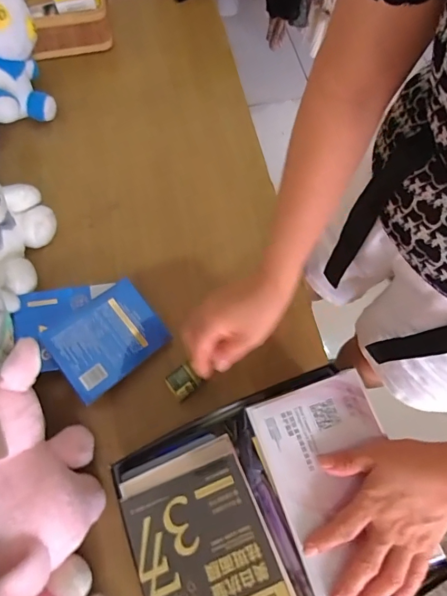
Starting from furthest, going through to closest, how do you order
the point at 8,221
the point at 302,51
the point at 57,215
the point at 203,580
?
the point at 302,51 → the point at 57,215 → the point at 8,221 → the point at 203,580

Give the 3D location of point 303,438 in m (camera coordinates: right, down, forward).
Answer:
(0.082, 0.145, 0.464)

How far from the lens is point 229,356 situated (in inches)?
18.32

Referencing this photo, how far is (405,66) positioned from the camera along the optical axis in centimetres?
33.2

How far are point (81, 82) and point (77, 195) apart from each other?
0.300 meters

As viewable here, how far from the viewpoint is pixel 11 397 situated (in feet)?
1.517

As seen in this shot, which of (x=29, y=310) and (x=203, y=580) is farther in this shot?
(x=29, y=310)

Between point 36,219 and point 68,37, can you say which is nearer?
point 36,219

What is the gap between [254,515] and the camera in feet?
1.444

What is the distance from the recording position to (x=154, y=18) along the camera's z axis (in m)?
0.842

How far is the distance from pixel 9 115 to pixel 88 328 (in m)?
0.429

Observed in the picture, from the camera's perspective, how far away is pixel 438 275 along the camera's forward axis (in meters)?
0.413

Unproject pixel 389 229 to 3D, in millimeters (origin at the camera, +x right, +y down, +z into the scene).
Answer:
(172, -75, 441)

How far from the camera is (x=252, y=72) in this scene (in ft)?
4.519

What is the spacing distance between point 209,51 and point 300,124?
579 mm

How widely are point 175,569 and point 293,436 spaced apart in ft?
0.557

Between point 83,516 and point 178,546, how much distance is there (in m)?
0.128

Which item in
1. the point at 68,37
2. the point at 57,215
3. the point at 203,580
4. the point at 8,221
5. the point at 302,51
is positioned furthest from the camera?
the point at 302,51

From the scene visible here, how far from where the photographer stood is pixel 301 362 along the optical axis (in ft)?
2.069

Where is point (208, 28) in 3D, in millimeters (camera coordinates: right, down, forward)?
(-34, -598, 838)

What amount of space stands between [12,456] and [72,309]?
0.220 meters

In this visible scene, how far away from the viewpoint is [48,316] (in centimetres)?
59.2

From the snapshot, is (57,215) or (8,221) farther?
(57,215)
